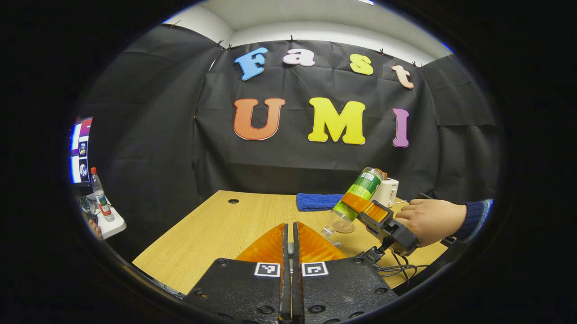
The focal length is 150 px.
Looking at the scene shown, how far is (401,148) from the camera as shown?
712 millimetres

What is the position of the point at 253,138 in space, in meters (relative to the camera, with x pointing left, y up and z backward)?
(0.190, 0.161, -0.772)

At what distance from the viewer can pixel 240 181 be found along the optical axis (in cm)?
78.9

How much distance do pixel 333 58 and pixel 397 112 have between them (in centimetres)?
62.4

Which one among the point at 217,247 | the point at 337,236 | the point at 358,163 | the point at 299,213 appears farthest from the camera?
the point at 358,163

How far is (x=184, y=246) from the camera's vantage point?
0.25 meters

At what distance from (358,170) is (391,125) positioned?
1.314ft

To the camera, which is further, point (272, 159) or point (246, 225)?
point (272, 159)

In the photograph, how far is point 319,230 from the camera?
0.43 metres

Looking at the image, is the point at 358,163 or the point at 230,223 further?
the point at 358,163

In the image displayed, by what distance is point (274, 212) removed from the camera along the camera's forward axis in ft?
1.82

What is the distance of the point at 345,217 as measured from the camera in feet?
0.83

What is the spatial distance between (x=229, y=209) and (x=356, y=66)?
1.26 meters

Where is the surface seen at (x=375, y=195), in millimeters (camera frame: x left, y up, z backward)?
(-429, -171, -597)

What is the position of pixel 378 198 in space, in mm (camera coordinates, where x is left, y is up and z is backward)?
(-434, -184, -573)

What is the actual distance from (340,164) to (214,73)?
3.703 feet

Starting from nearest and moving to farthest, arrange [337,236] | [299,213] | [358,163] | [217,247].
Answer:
[217,247] → [337,236] → [299,213] → [358,163]

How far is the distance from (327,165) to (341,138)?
0.19m

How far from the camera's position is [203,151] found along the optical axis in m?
0.78

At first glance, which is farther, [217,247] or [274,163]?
[274,163]

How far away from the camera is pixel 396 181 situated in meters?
0.56

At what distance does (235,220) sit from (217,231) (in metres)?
0.10

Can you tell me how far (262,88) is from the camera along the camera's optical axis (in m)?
0.79
